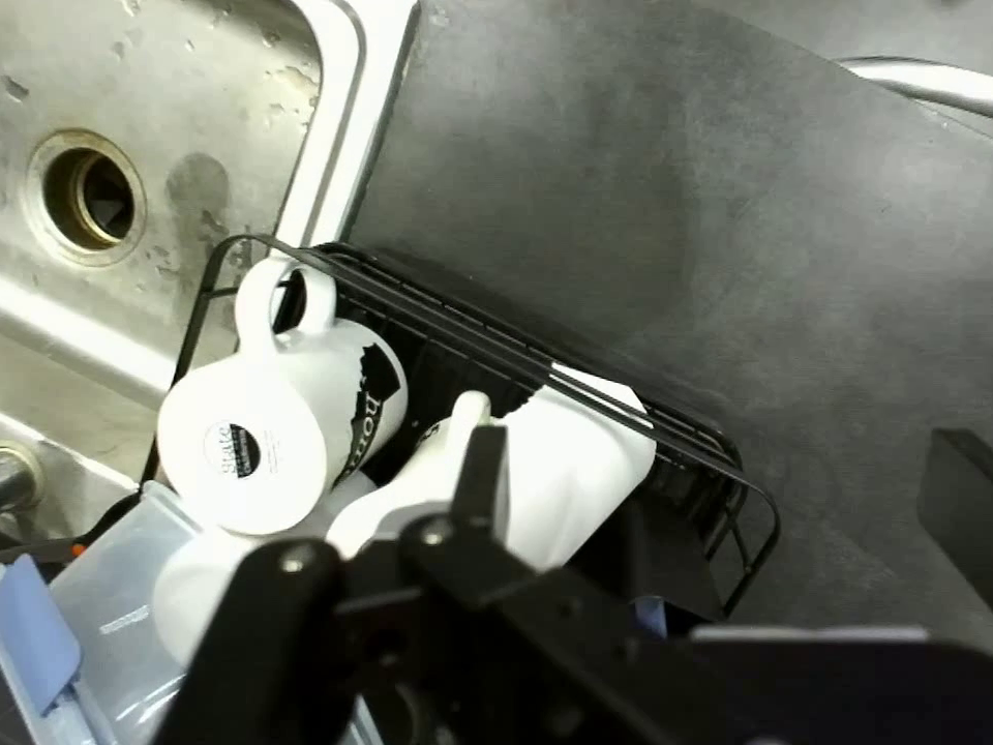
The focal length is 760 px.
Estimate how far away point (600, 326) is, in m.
0.471
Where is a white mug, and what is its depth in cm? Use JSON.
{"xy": [275, 417], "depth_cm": 34.5}
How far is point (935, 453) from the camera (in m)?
0.158
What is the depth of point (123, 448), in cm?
59.8
